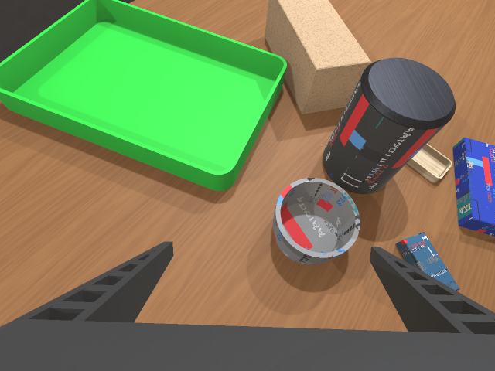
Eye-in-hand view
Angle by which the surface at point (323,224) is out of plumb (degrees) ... 90
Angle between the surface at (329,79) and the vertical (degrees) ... 0
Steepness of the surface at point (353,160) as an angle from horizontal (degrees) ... 90
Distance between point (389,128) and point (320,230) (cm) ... 10.9
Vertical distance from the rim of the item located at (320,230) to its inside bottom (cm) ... 3.6
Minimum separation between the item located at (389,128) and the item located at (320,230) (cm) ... 2.5
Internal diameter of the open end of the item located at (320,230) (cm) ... 6.3
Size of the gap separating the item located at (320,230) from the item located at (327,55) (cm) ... 11.0
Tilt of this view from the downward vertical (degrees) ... 29
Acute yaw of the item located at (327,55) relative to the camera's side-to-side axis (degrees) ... 74
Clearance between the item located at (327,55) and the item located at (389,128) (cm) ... 4.4
